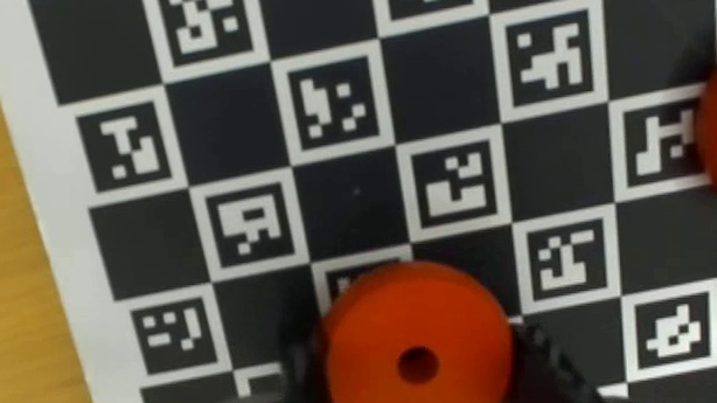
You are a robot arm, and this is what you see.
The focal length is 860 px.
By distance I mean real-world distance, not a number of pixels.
For the log: distance between point [90, 358] and point [98, 248]? Approximately 0.024 metres.
I'd like the distance from the camera to point [613, 18]. About 0.163 metres from the camera.
How far back from the lens is point [98, 248]? Around 0.163 metres.
what depth is point [86, 389] at Point [86, 389] sits about 0.185 metres away.
For this image, determine the depth of point [69, 290]. Approximately 0.164 metres.
Guess how far point [543, 116] is from the lens. Somewhere near 0.166 metres.
From this vantage point, how far off is point [367, 366]? Roughly 0.158 metres from the viewpoint.
